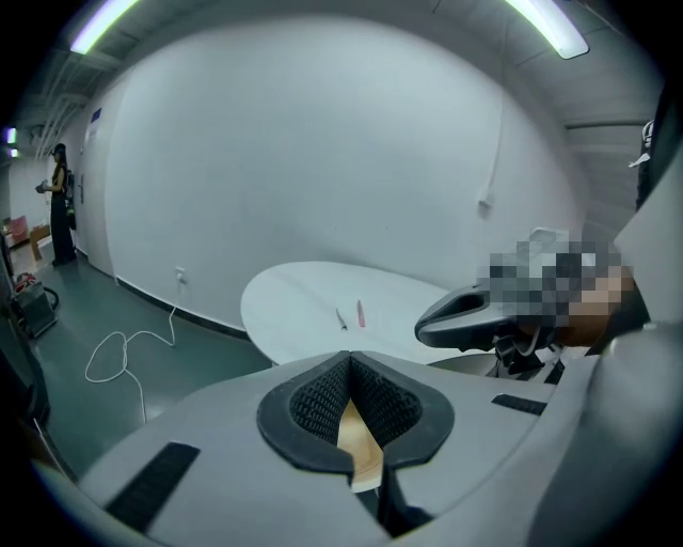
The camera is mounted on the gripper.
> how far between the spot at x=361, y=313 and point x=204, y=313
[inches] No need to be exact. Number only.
48
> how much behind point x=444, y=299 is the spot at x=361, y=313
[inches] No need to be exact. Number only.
10
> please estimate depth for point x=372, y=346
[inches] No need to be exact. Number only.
14
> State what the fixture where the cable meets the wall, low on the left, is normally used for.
It is a wall outlet, normally used to supply electricity to plugged-in devices.
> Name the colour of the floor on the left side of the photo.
Dark green
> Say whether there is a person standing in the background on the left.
Yes, a person is standing in the background on the left.
